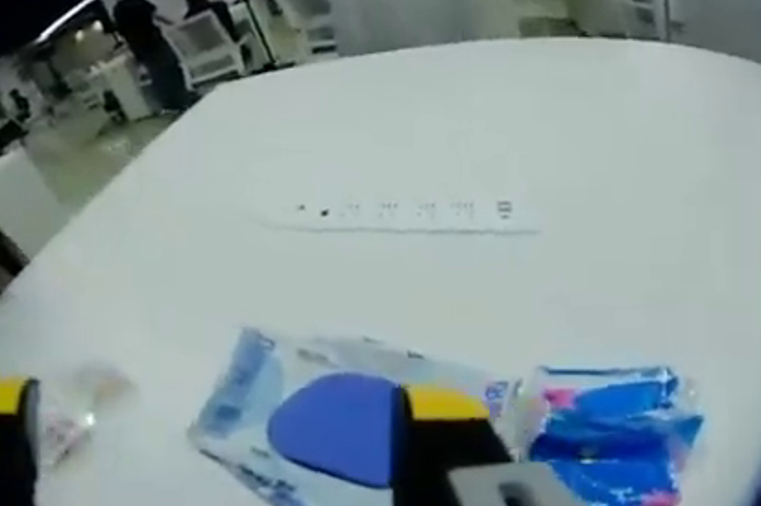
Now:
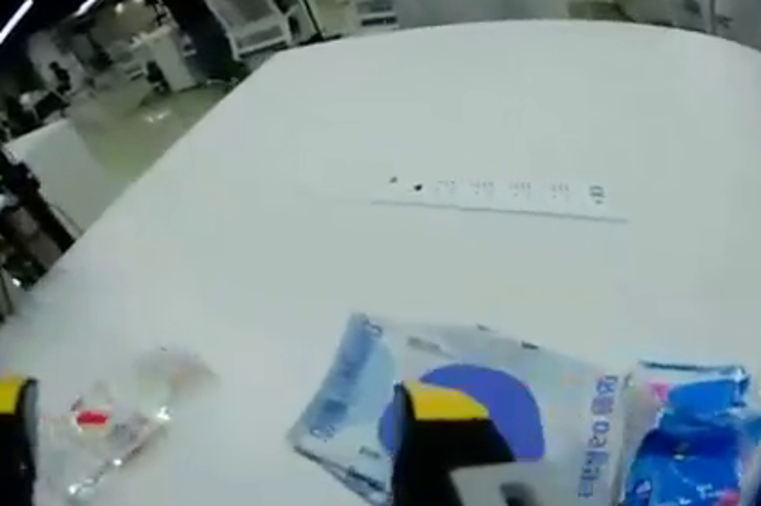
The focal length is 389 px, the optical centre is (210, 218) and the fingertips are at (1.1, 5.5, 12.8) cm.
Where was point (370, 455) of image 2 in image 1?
[259, 454]
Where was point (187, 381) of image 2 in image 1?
[111, 391]
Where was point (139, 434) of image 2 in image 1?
[66, 437]
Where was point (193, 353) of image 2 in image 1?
[116, 366]
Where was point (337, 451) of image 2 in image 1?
[231, 451]
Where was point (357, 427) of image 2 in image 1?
[249, 429]
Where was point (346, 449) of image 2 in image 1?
[239, 449]
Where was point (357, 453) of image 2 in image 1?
[248, 452]
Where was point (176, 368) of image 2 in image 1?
[102, 380]
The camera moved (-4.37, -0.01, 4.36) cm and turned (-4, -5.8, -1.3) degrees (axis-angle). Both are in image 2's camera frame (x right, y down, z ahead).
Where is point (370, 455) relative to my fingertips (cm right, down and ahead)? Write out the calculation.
In image 1: (259, 454)
Lens distortion: too large to triangulate
Depth by eye: about 19.1 cm
Right of the camera: about 9.8 cm
Down from the camera: about 14.6 cm
Offset = (right, down, depth) - fingertips = (9.8, 14.6, 19.1) - (1.1, 5.5, 12.8) = (8.7, 9.1, 6.3) cm
If I closed now, would that point be between the fingertips? no
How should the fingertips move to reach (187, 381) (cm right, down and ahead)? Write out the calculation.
In image 1: (111, 391)
Lens distortion: too large to triangulate
Depth by eye: about 31.6 cm
Right of the camera: about -2.0 cm
Down from the camera: about 14.2 cm
Offset = (right, down, depth) - fingertips = (-2.0, 14.2, 31.6) - (1.1, 5.5, 12.8) = (-3.1, 8.7, 18.8) cm
If I closed now, would that point be between the fingertips? no
